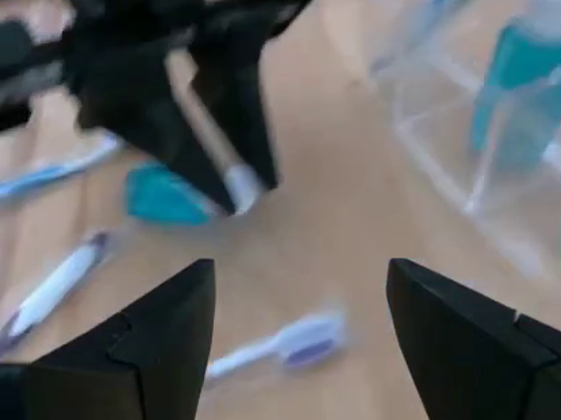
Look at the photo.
* **the toothbrush @ <308, 340> lateral offset relative to the gripper (millimeters):** right: 11
* **lens-to-toothbrush @ <308, 340> distance (millimeters):** 192
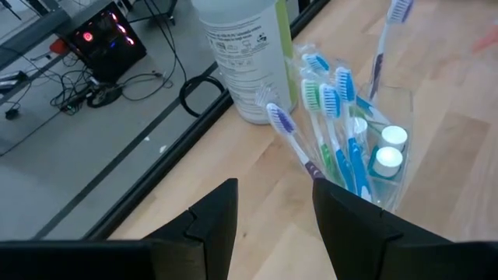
* **the handle @ <363, 190> lateral offset relative to the gripper (millimeters):** right: 97
* **lens-to-handle @ <363, 190> distance (millimeters):** 239
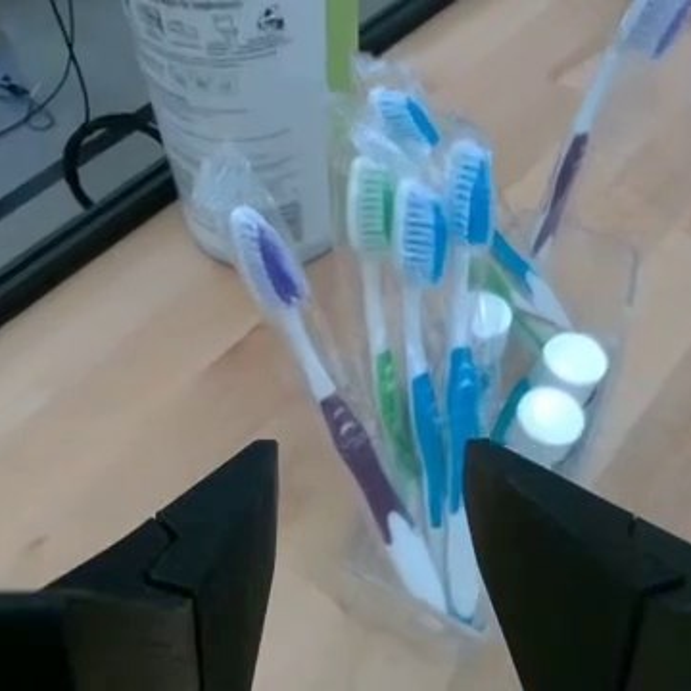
* **the handle @ <427, 419> lateral offset relative to the gripper (millimeters):** right: 29
* **lens-to-handle @ <427, 419> distance (millimeters):** 211
